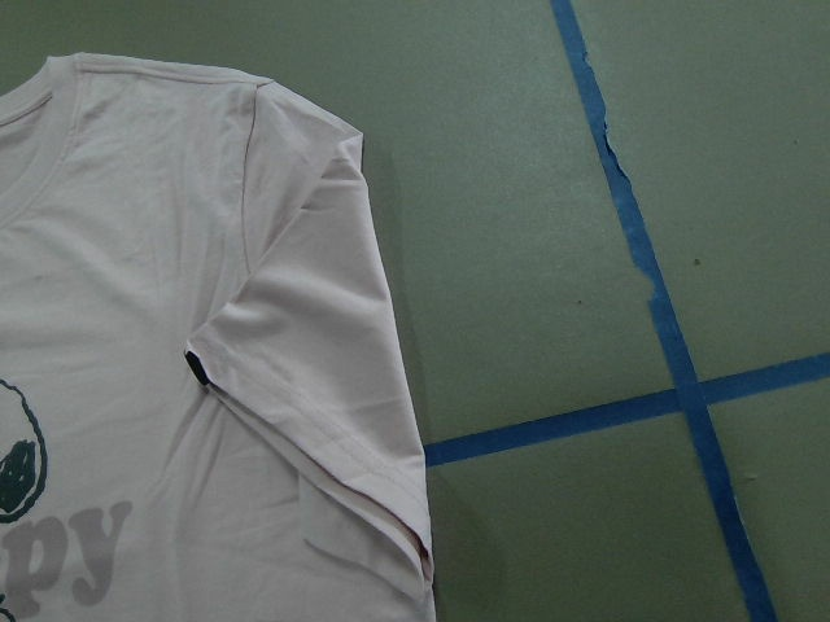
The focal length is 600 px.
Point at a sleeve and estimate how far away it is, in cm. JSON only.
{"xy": [298, 353], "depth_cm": 29.3}
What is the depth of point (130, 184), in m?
0.34
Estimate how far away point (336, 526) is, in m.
0.27
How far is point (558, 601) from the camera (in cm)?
25.0
